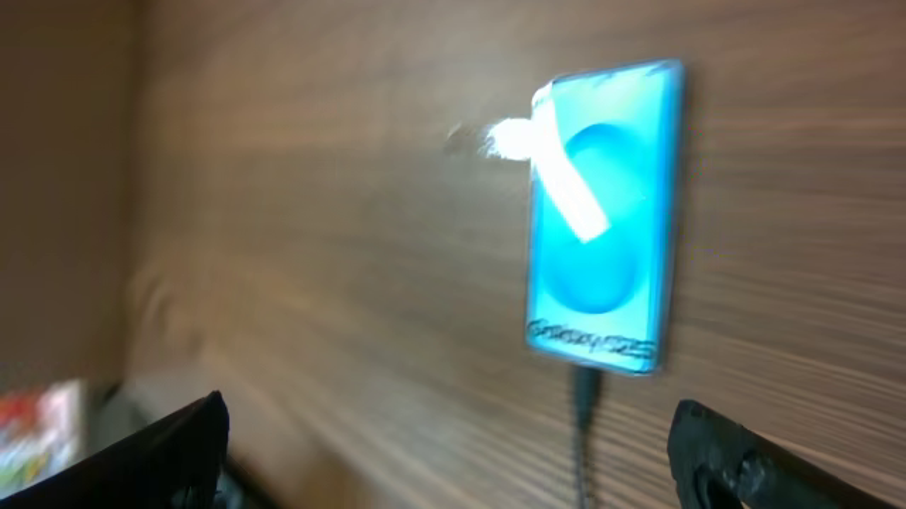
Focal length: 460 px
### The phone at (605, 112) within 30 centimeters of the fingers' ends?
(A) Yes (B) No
A

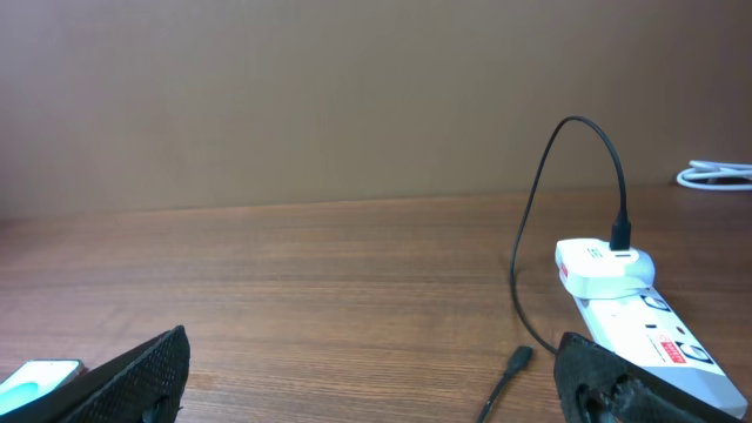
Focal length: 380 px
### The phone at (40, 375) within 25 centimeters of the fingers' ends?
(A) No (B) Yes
A

